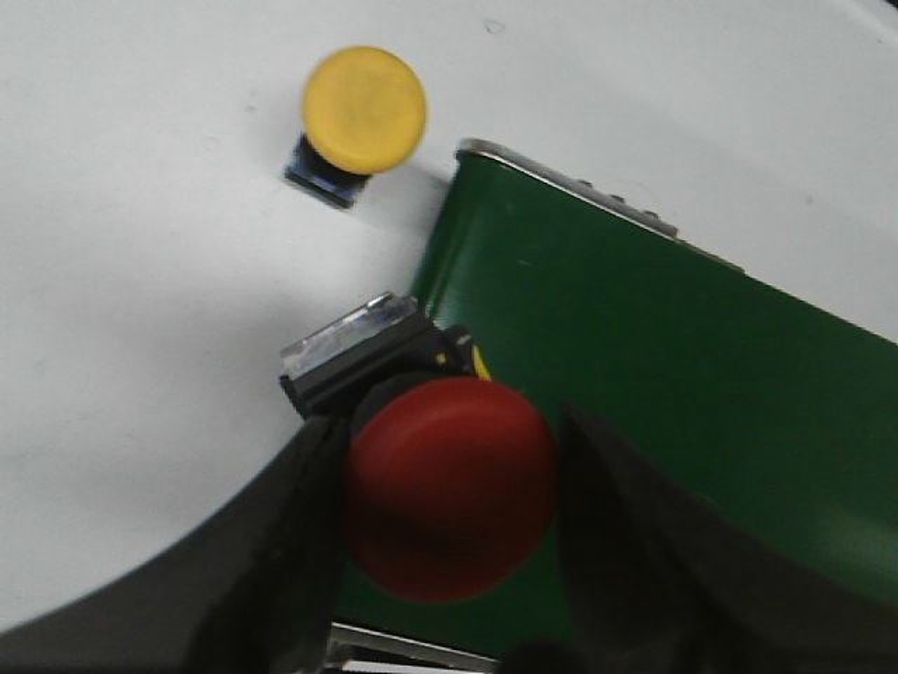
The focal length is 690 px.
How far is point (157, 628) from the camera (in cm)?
6.1
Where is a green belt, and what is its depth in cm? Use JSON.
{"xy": [675, 351], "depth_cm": 24.3}
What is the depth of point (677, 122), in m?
0.321
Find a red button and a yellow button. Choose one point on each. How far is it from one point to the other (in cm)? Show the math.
Red button: pixel (451, 485), depth ≈ 10.9 cm
Yellow button: pixel (365, 108), depth ≈ 20.6 cm
Difference across the image ≈ 9.1 cm
Depth difference = 20.6 - 10.9 = 9.7 cm
Total distance = sqrt(difference across the image^2 + depth difference^2) = sqrt(9.1^2 + 9.7^2) = 13.3 cm
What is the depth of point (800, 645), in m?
0.059
